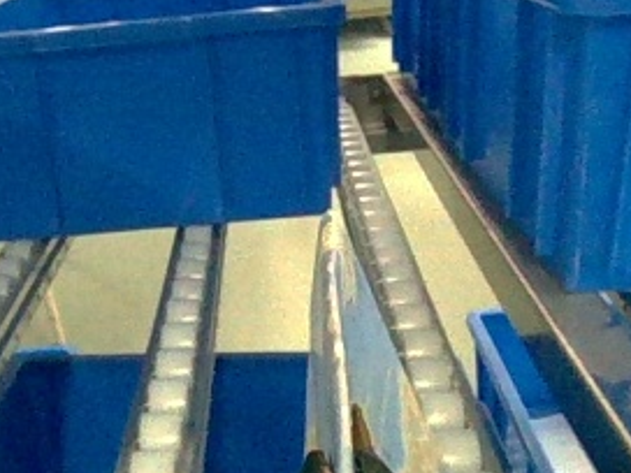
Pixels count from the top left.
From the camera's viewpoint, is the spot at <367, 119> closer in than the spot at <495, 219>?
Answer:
Nope.
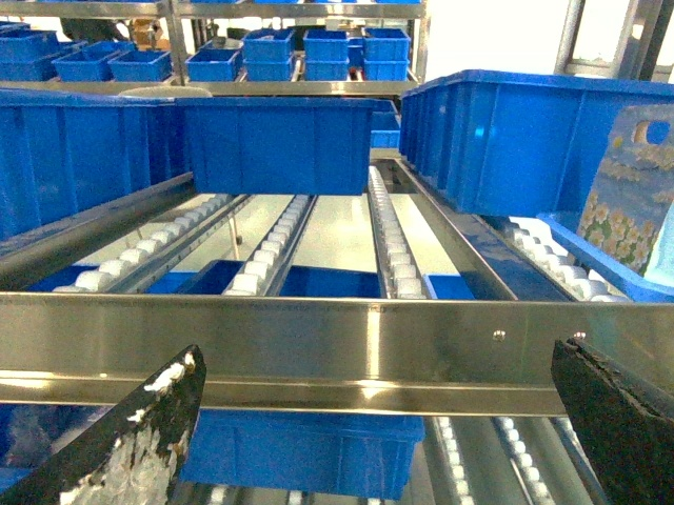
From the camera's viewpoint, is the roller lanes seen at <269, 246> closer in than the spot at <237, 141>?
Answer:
Yep.
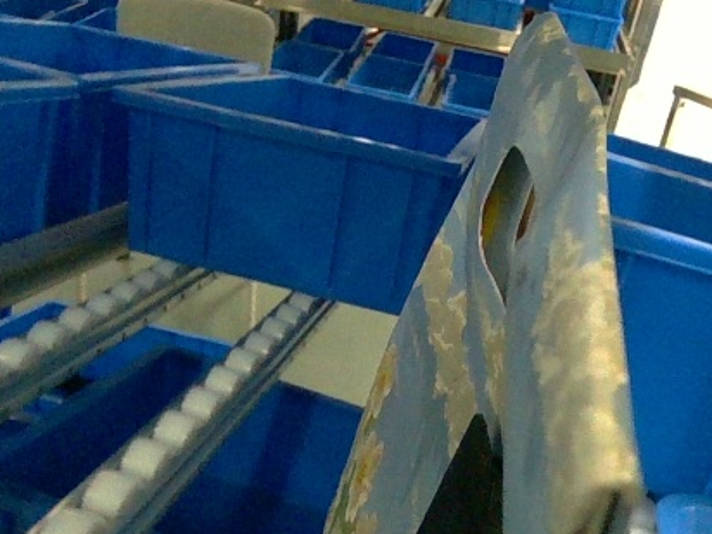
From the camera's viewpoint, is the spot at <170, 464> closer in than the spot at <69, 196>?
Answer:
Yep.
